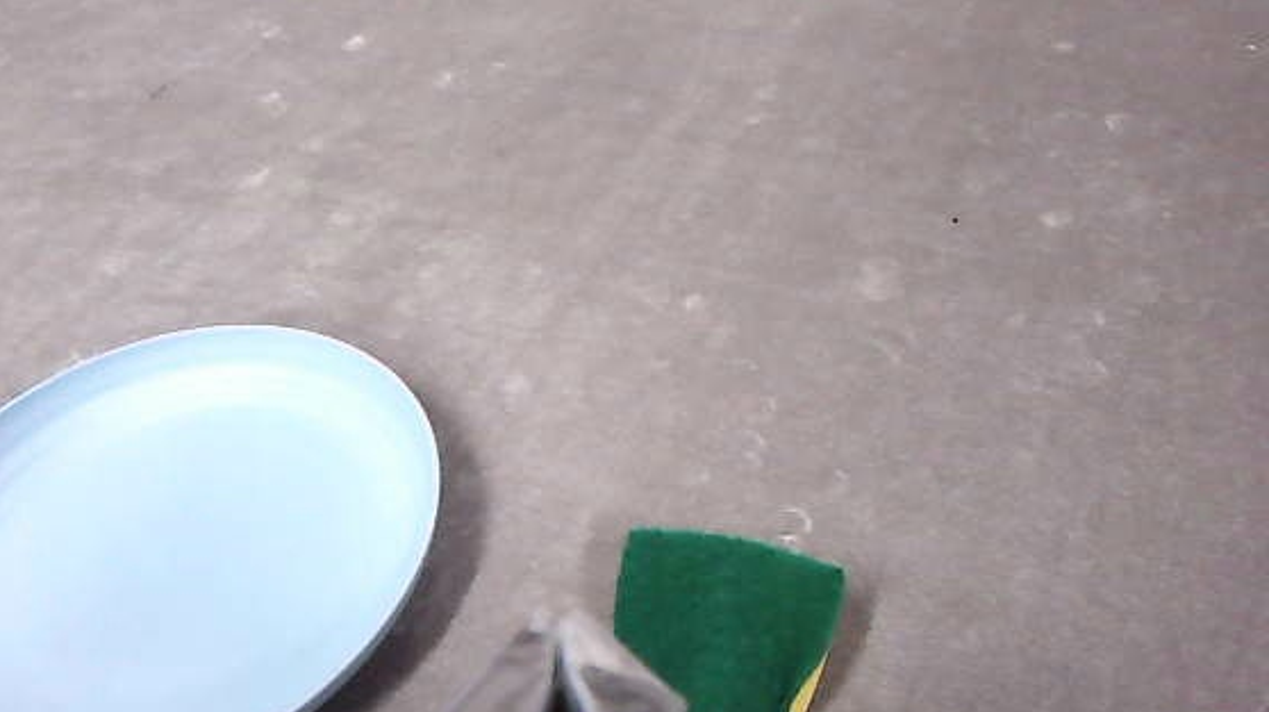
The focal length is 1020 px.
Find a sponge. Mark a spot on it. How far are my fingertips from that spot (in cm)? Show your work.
Where the fingertips would meet: at (558, 643), depth ≈ 13.4 cm
Sponge: at (731, 617), depth ≈ 29.2 cm
Forward = object depth - fingertip depth = 29.2 - 13.4 = 15.8 cm
Right of the fingertips ≈ 4.9 cm
Down from the fingertips ≈ 2.3 cm
Total distance = √(forward² + right² + down²) = √(15.8² + 4.9² + 2.3²) = 16.7 cm
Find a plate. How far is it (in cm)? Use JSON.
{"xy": [155, 560], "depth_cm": 36.9}
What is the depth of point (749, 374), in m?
0.40
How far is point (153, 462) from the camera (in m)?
0.40
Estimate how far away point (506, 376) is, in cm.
42.1
